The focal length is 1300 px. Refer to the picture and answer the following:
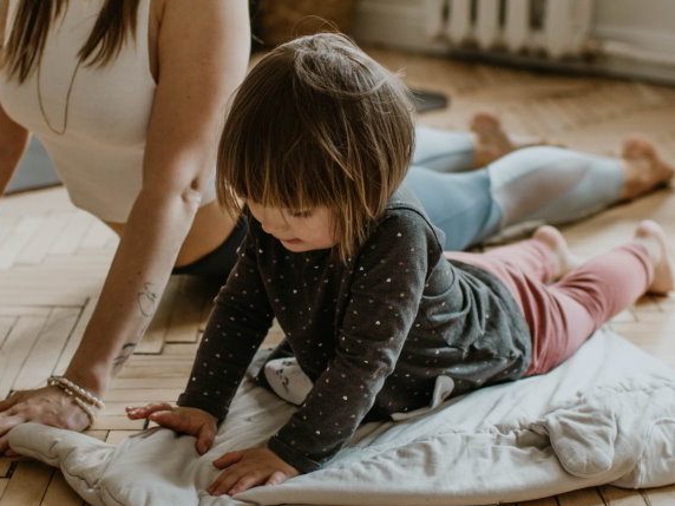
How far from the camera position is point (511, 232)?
239 centimetres

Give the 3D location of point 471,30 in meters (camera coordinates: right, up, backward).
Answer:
(0.43, 0.71, -4.10)

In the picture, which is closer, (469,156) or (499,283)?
(499,283)

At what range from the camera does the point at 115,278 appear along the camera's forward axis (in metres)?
1.58

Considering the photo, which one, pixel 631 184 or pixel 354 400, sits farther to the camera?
pixel 631 184

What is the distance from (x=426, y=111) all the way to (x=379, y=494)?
7.09 feet

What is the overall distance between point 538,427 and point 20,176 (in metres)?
1.59

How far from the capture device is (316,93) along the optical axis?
1305 mm

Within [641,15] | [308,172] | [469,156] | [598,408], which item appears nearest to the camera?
[308,172]

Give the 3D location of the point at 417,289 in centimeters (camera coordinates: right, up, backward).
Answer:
(9, -4, -143)

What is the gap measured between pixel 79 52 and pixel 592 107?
2191 millimetres

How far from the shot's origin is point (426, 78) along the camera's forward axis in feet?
13.1

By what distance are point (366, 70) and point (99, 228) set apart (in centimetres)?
125

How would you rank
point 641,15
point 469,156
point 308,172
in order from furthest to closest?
point 641,15, point 469,156, point 308,172

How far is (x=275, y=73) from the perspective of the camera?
1.32 meters

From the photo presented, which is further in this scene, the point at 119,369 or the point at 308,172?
the point at 119,369

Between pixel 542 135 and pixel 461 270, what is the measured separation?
167 cm

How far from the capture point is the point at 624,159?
8.83 feet

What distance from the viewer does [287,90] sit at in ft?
4.29

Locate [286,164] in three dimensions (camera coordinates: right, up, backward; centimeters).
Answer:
(-5, 9, -132)

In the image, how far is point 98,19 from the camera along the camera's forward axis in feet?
5.52

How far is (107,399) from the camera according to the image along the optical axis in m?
1.74

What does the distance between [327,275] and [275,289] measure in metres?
0.08
